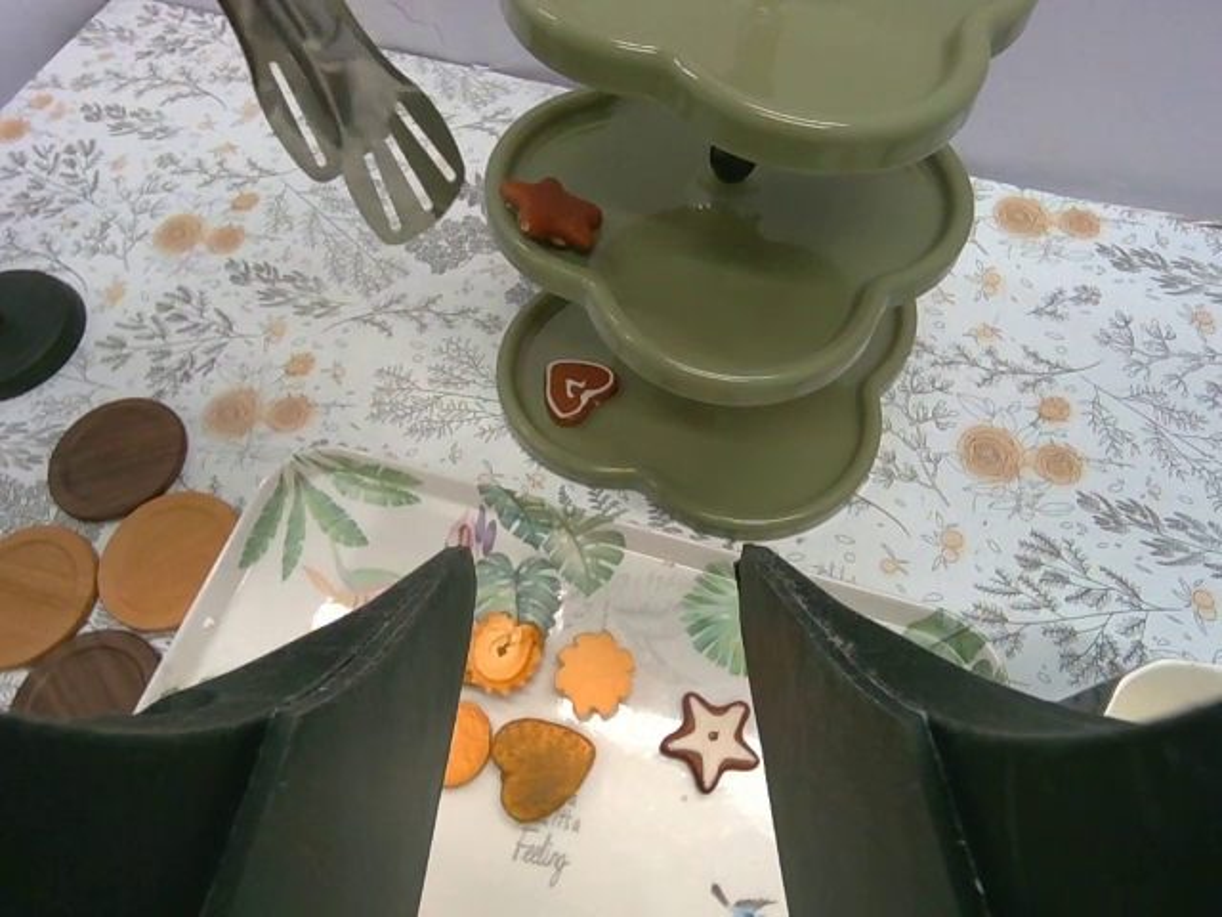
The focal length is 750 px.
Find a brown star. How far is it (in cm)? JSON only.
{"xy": [558, 218], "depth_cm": 35.1}
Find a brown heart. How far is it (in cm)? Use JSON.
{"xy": [545, 759], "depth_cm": 38.2}
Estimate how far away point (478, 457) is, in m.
0.482
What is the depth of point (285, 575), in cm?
44.9
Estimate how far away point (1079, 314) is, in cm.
50.4
